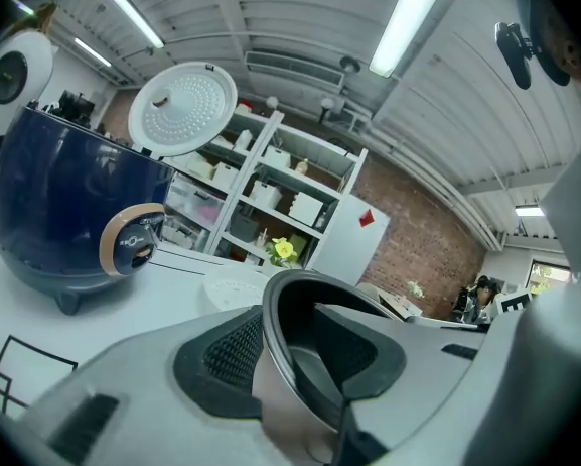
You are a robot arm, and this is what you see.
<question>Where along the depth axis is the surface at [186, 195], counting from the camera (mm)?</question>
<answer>roughly 1342 millimeters</answer>
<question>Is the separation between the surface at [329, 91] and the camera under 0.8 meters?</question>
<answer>no</answer>
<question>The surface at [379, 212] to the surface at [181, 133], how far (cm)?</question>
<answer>roughly 159 centimeters</answer>
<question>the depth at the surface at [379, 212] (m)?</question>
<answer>roughly 1.39 meters</answer>
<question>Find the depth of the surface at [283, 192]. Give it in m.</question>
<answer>roughly 1.98 meters</answer>
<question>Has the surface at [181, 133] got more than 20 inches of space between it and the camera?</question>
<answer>no</answer>
